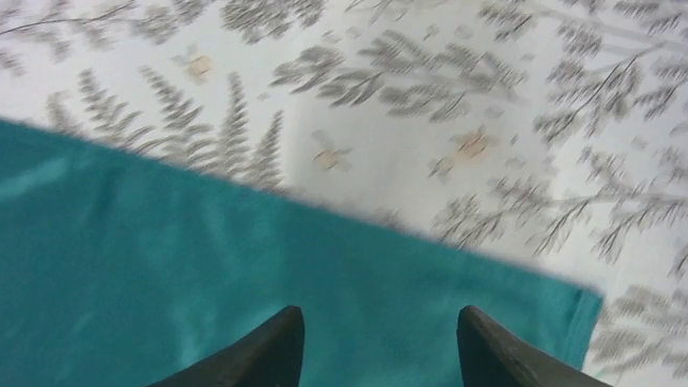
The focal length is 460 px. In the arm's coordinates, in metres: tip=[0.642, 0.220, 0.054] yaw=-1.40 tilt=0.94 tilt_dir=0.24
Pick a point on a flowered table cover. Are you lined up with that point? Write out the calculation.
Flowered table cover: pixel (578, 137)
Going straight down, the gripper lands at: (390, 309)
Gap right in the image ≈ 0.078 m
Gap up in the image ≈ 0.072 m
Image right, in the arm's axes = (cos(yaw), sin(yaw)) = (cos(-1.40), sin(-1.40)) = (0.170, -0.985)
Image up, in the arm's axes = (-sin(yaw), cos(yaw)) = (0.985, 0.170)
Move = gap right * image right + gap up * image up = 0.078 * (0.170, -0.985) + 0.072 * (0.985, 0.170) = (0.084, -0.065) m
Target = tip + move = (0.642, 0.220) + (0.084, -0.065) = (0.726, 0.155) m
Length of the move = sqrt(0.084^2 + (-0.065)^2) = 0.106 m
Lined up (within 0.02 m)? 0.106 >= 0.02, so no
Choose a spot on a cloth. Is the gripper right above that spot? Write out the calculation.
Cloth: pixel (114, 262)
Going straight down, the gripper lands at: (390, 309)
Gap right in the image ≈ -0.126 m
Gap up in the image ≈ 0.021 m
Image right, in the arm's axes = (cos(yaw), sin(yaw)) = (cos(-1.40), sin(-1.40)) = (0.170, -0.985)
Image up, in the arm's axes = (-sin(yaw), cos(yaw)) = (0.985, 0.170)
Move = gap right * image right + gap up * image up = -0.126 * (0.170, -0.985) + 0.021 * (0.985, 0.170) = (-0.001, 0.128) m
Target = tip + move = (0.642, 0.220) + (-0.001, 0.128) = (0.641, 0.348) m
Length of the move = sqrt((-0.001)^2 + 0.128^2) = 0.128 m
Lined up (within 0.02 m)? 0.128 >= 0.02, so no
